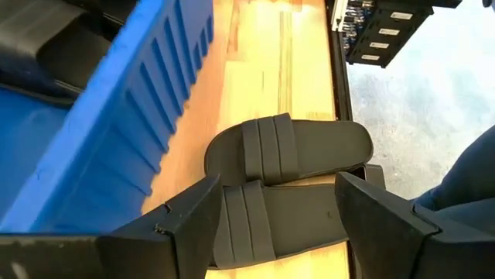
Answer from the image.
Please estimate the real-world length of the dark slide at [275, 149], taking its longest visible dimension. 23.1 centimeters
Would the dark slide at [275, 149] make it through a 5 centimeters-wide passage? no
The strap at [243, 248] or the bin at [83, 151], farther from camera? the strap
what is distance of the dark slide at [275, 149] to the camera 31.9 centimeters
